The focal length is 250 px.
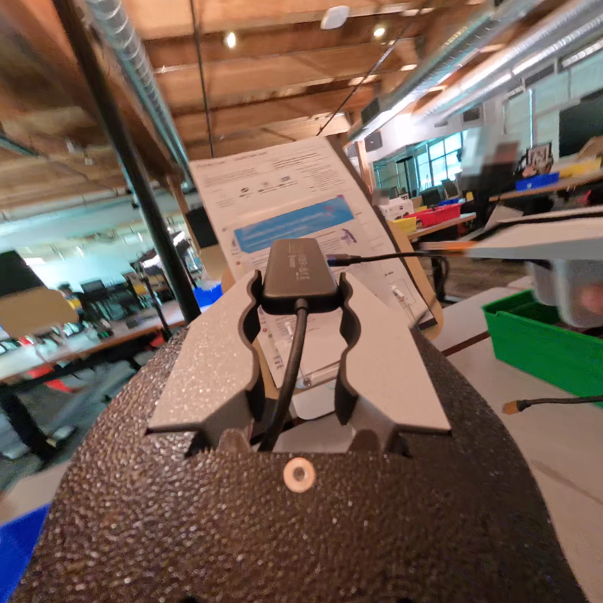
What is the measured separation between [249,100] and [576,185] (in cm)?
495.8

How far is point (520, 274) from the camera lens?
2571 mm

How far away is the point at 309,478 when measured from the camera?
51 mm

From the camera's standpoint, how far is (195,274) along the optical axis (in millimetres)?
4459

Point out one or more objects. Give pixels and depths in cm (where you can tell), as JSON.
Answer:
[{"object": "blue-tipped plug", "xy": [342, 261], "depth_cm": 18.2}, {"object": "green bin", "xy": [538, 342], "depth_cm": 36.5}, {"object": "dark grey USB hub", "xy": [298, 270], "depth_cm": 14.2}, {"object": "loose orange-tipped cable", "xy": [522, 406]}, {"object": "black pole", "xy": [130, 169], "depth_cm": 62.5}, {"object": "tilted board", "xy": [293, 222], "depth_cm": 44.7}]

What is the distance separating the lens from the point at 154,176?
463.7cm

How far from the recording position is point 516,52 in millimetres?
4364

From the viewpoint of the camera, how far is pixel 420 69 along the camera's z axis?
378.3 centimetres

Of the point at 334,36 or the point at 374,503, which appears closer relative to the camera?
the point at 374,503

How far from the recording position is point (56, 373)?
143.5 cm

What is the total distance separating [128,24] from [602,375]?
300.3 centimetres

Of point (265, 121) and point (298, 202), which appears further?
point (265, 121)

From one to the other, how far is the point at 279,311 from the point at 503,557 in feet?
0.324

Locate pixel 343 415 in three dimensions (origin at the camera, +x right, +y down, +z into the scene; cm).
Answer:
(1.3, 3.5, 7.8)

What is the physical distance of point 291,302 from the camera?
0.120 metres

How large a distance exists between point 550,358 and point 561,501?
0.187 meters

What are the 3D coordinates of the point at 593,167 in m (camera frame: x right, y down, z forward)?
(2.941, -1.349, 2.549)

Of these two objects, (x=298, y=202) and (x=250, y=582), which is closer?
(x=250, y=582)
